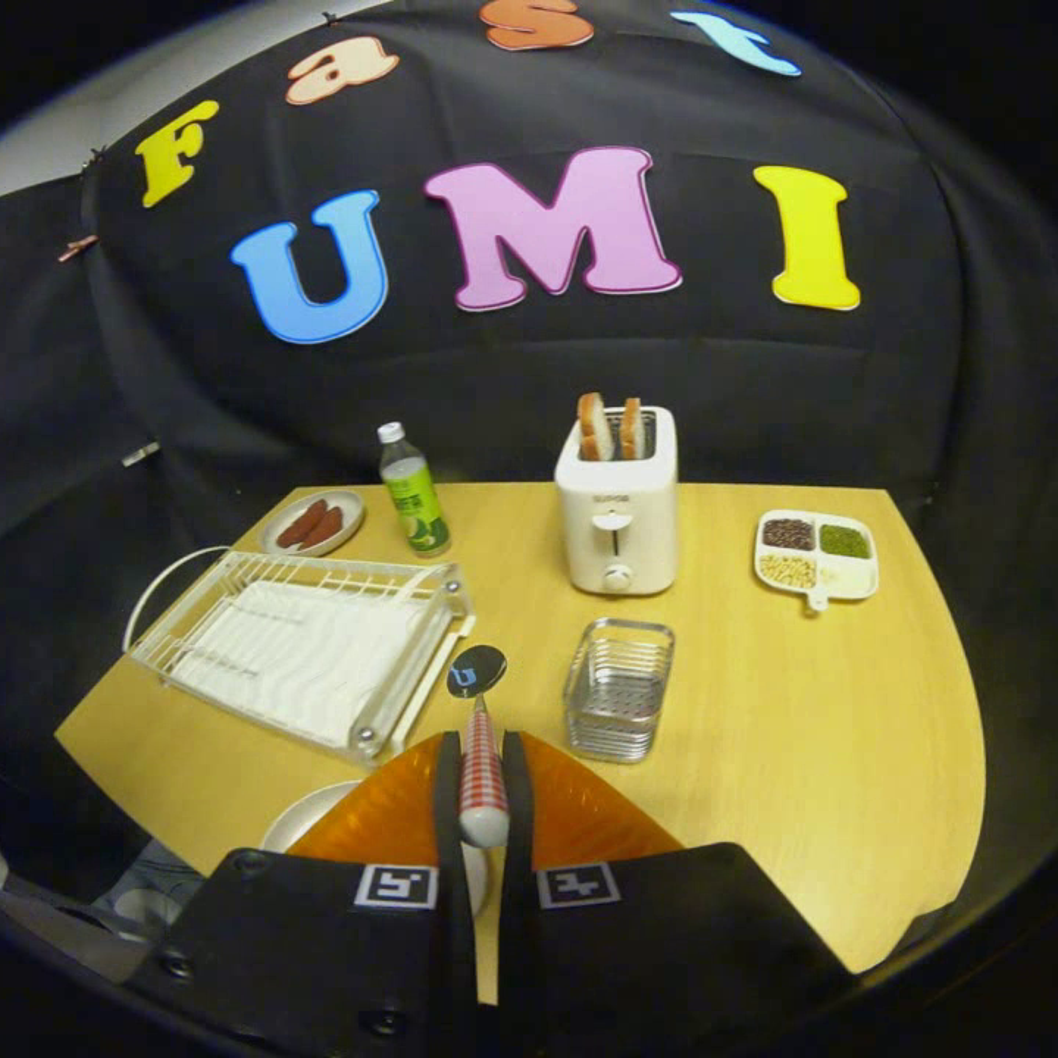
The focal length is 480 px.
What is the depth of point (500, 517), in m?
0.698
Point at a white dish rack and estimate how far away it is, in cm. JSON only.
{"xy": [303, 641], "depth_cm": 55.1}
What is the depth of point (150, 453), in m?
0.978
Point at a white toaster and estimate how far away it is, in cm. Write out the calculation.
Position in the image: (616, 490)
Opposite edges: (562, 501), (675, 499)
Size in pixels = sqrt((675 - 562)^2 + (501 - 499)^2) = 113 px
Actual size ≈ 11.0 cm
Distance = focal length * actual size / size in pixels = 480 * 11.0 / 113 = 46.7 cm
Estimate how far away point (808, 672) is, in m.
0.359
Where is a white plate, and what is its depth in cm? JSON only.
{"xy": [341, 497], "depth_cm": 84.1}
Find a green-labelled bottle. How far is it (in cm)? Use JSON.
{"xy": [400, 465], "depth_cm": 58.1}
